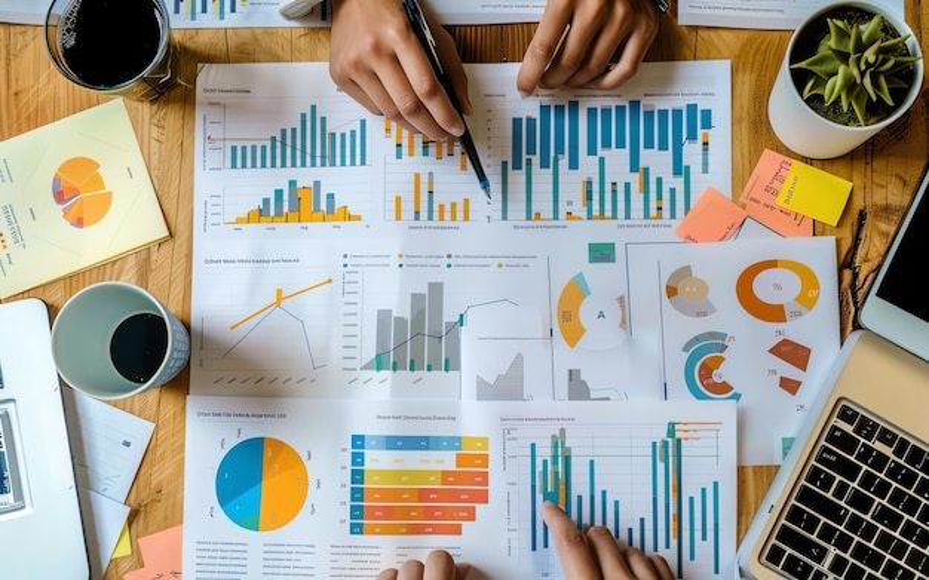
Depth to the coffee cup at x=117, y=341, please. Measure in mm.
720 mm
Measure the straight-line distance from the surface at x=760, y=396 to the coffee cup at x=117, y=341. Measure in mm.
466 mm
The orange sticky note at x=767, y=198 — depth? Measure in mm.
735 mm
